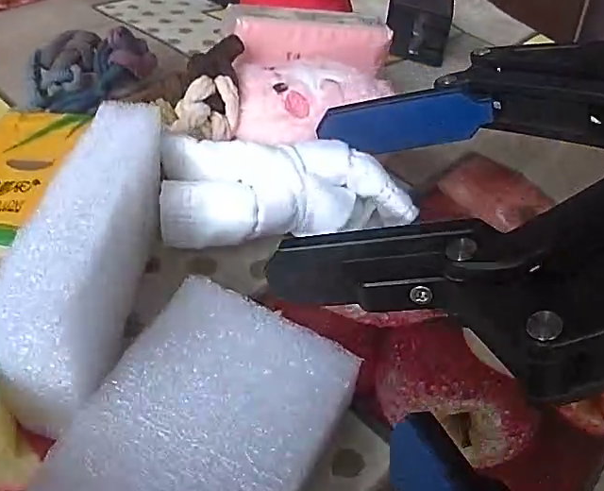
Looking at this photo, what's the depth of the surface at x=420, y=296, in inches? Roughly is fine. 5
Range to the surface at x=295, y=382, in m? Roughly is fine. 0.14
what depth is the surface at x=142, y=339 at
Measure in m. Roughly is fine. 0.14
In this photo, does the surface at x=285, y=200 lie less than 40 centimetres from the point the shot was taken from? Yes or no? yes
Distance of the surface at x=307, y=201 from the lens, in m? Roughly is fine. 0.17
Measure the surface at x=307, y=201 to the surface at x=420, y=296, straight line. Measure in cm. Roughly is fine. 6
